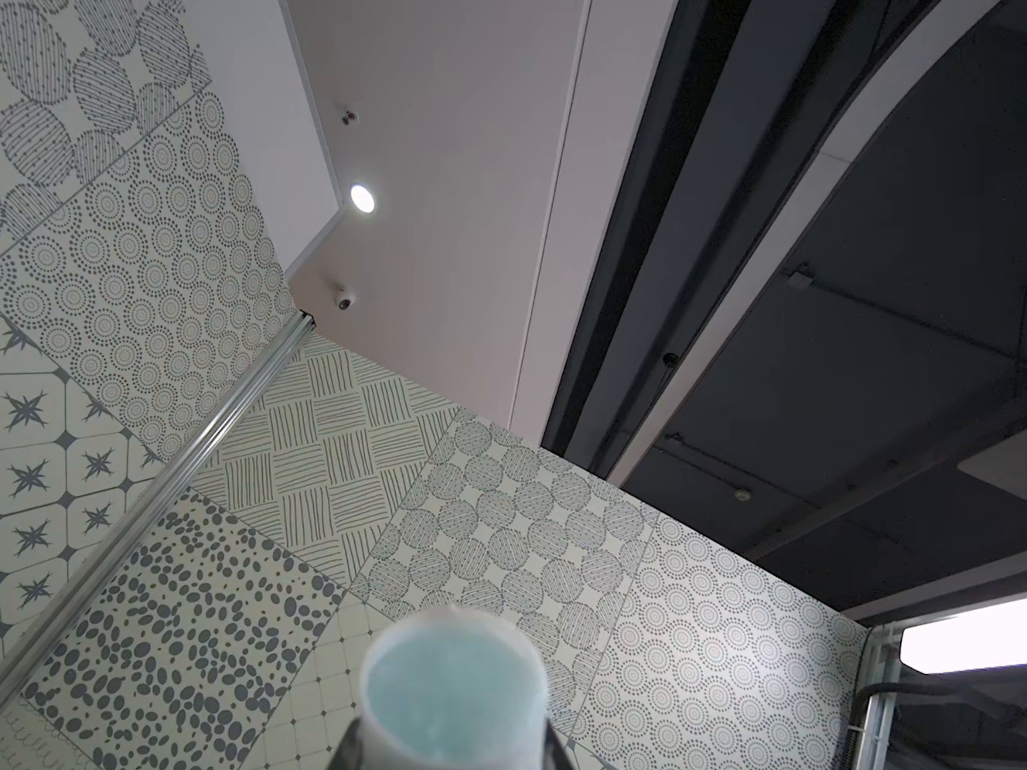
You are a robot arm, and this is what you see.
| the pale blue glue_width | 18 mm |
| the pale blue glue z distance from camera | 66 mm |
